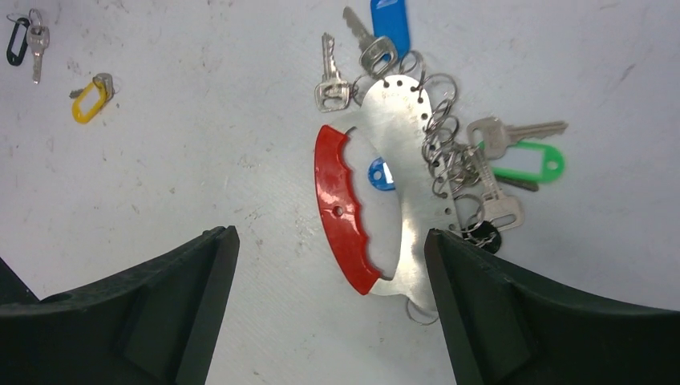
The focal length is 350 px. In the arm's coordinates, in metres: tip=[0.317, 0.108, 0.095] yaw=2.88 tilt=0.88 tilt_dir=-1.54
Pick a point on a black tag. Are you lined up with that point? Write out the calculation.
Black tag: pixel (15, 59)
Where the gripper would land if lowered vertically: (377, 213)
Error right in the image ≈ -0.364 m
Error up in the image ≈ 0.141 m
Image right, in the arm's axes = (cos(yaw), sin(yaw)) = (cos(2.88), sin(2.88)) = (-0.966, 0.259)
Image up, in the arm's axes = (-sin(yaw), cos(yaw)) = (-0.259, -0.966)
Move = error right × image right + error up × image up = -0.364 × (-0.966, 0.259) + 0.141 × (-0.259, -0.966) = (0.315, -0.230) m
Target = tip + move = (0.317, 0.108) + (0.315, -0.230) = (0.632, -0.122) m
Length of the move = √(0.315² + (-0.230)²) = 0.390 m
Lined up (within 0.02 m)? 0.390 ≥ 0.02, so no
